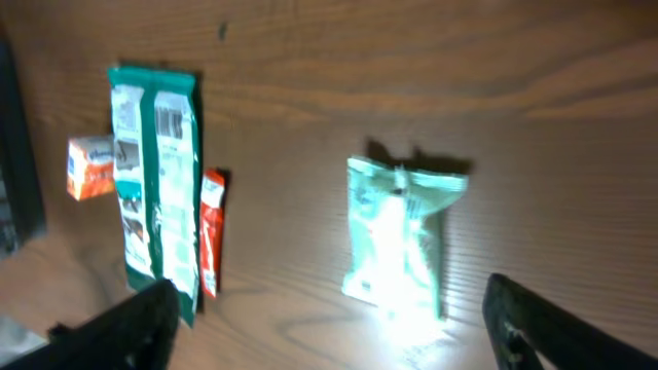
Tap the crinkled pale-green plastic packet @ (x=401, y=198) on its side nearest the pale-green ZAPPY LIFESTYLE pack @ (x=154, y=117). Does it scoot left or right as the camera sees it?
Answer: Right.
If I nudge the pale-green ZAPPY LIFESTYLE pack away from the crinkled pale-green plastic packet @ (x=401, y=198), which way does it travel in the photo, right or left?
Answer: Left.
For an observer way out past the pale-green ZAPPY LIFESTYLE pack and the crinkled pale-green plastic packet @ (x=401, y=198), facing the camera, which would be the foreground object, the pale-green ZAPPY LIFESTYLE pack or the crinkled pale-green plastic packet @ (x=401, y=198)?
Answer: The pale-green ZAPPY LIFESTYLE pack.
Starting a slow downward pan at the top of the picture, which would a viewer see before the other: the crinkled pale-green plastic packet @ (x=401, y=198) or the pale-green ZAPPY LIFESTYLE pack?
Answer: The pale-green ZAPPY LIFESTYLE pack.
